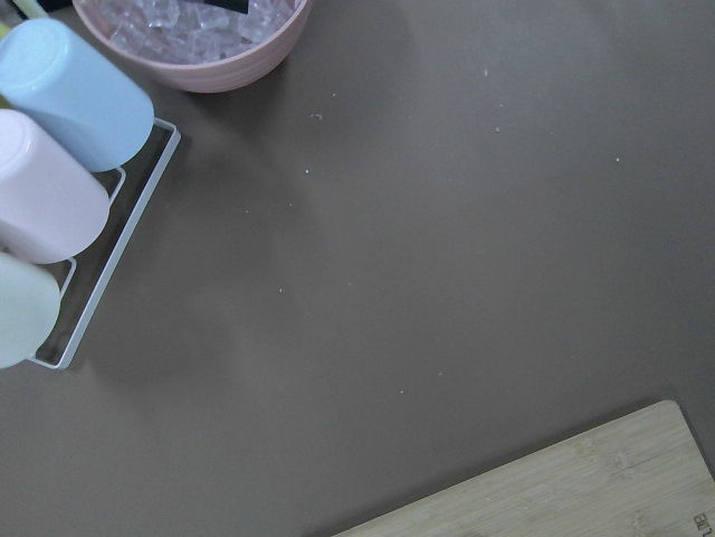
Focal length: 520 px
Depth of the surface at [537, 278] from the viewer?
45.2 cm

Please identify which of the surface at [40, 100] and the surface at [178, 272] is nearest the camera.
The surface at [40, 100]

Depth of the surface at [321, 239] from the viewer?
45.6 cm

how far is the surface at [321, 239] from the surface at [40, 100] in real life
22.7 cm

